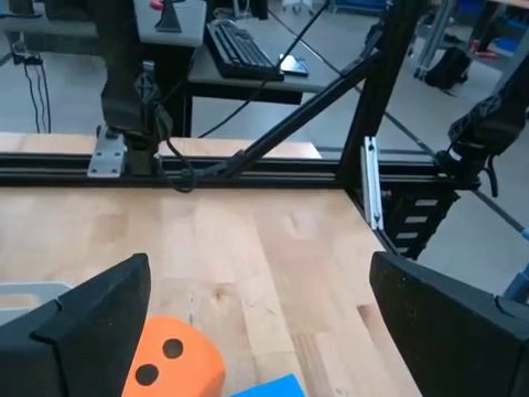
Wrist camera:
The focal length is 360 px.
Prompt: how much do we translate the arm in the plane at right angles to the fingers to target the orange block
Response: Left: 4.7 centimeters, down: 15.5 centimeters

Prompt: Give me the depth of the orange block.
Response: 26.9 centimeters

